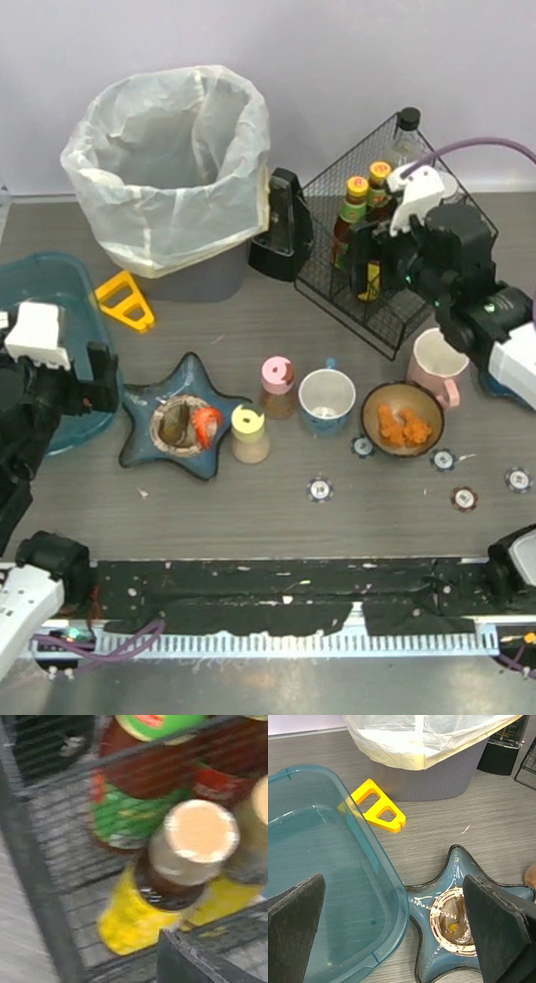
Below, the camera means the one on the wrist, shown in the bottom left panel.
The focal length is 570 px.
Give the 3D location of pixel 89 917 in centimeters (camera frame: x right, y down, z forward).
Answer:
(-3.3, 4.9, 40.6)

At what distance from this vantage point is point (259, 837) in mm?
250

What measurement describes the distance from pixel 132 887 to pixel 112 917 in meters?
0.047

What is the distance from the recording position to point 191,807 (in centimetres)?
23.8

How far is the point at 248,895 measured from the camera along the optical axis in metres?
0.302

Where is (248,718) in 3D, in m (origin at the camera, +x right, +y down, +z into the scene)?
(0.053, -0.062, 0.289)

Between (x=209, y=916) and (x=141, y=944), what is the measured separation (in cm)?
4.2

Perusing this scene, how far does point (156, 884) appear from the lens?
26.2 cm

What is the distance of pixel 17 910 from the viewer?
40.4 cm

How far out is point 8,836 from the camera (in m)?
0.414

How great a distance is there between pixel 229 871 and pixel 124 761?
75 millimetres

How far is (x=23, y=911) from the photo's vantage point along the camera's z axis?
404 millimetres

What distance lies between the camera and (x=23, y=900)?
1.337 ft

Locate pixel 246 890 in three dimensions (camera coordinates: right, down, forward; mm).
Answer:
(53, 21, 295)

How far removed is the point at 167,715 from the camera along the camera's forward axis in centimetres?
26.3
